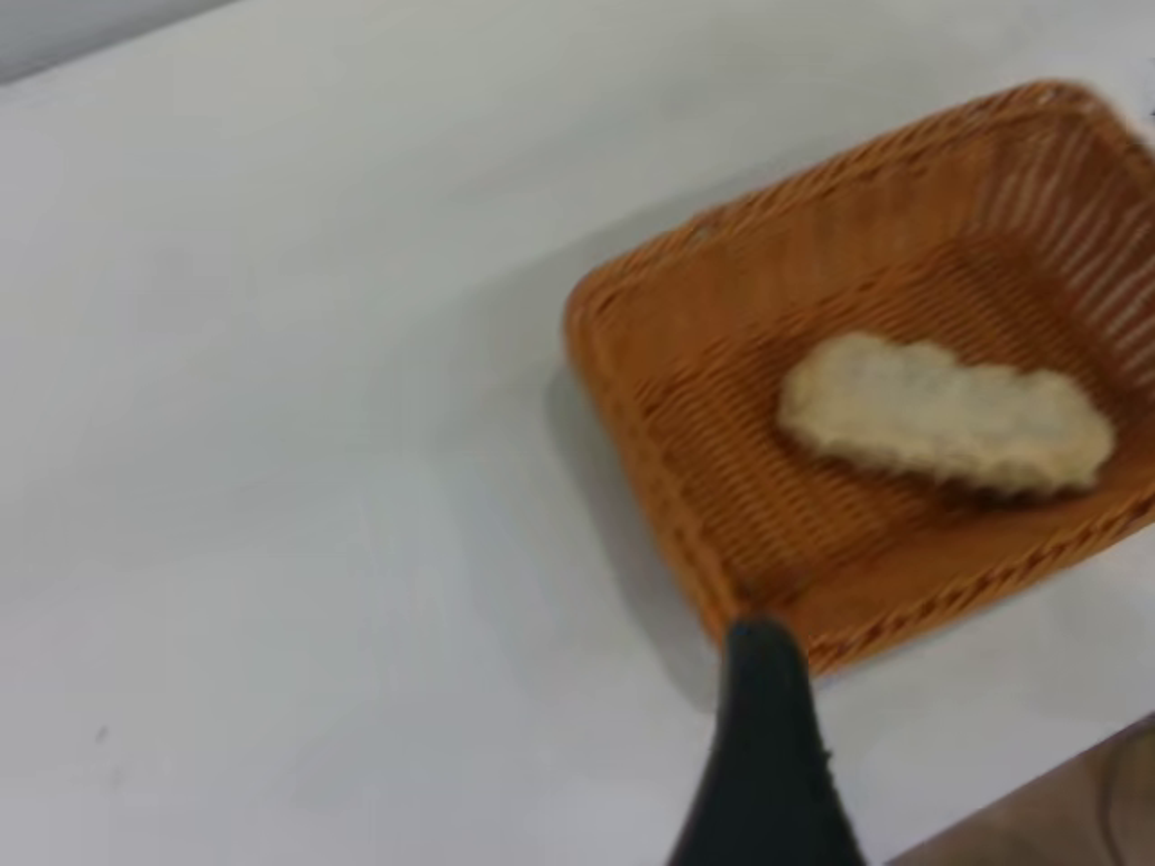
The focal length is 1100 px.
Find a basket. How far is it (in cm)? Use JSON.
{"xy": [988, 230], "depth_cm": 58.3}
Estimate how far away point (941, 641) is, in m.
0.527
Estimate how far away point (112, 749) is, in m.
0.493
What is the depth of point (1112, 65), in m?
0.656
